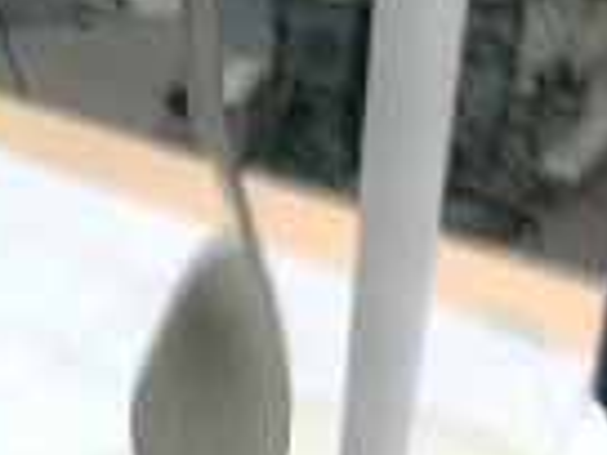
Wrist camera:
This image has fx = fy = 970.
From the viewpoint of this photo, the white pole located at [394, 180] is 23cm away.
The distance between the lens and the spot at [569, 287] is 50cm.
From the camera's viewpoint, the closer of the spot at [176, 69] and the spot at [551, 189] is the spot at [551, 189].
Measured from the camera, the spot at [582, 69] is 235cm away.
Relative to the camera, the spot at [310, 131] is deeper than the spot at [444, 51] by 168cm.
In camera coordinates, the spot at [301, 24] has a depth of 179cm.
